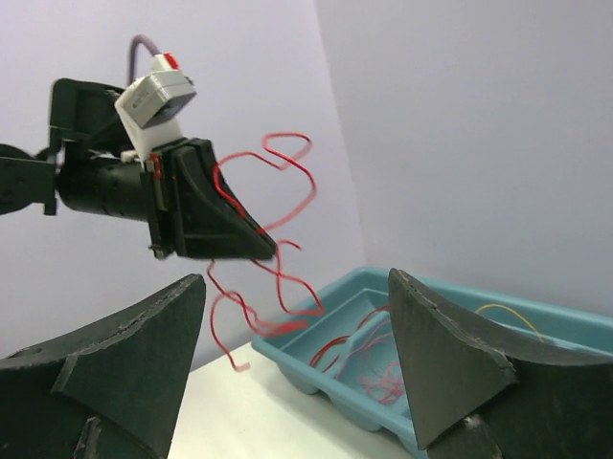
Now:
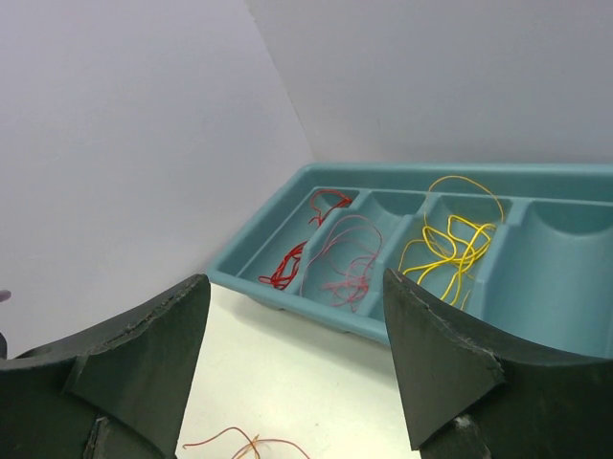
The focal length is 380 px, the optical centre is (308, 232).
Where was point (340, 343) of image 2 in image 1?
[364, 442]
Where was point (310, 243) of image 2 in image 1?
[354, 336]
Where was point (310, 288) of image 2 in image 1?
[346, 379]
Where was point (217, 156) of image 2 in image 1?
[285, 241]
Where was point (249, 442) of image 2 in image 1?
out of view
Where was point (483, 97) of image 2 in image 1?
[536, 241]
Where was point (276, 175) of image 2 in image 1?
[330, 270]
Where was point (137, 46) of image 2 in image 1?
[249, 141]
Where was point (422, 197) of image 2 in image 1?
hidden
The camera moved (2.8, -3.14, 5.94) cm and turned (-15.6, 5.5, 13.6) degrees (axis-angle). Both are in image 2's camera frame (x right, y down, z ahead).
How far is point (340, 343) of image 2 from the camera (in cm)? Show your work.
Same point in image 1: (364, 442)
Lens distortion: small
Without the rotation = (364, 442) rotated by (15.6, -5.5, -13.6) degrees = (355, 309)
Disparity in y = 309 - 343 = -34 px
Pixels from centre = 309 - 232 = 77 px
Depth = (focal length × move down - pixels from centre × move ahead) / disparity = (380 × (-3.14) - 77 × 5.94) / (-34) = (-1193.2 - 457.38) / (-34) = -1650.58 / (-34) = 48.5 cm
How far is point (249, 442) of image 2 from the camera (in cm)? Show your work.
Same point in image 1: out of view, so can't triangulate
Depth ≈ 43.6 cm
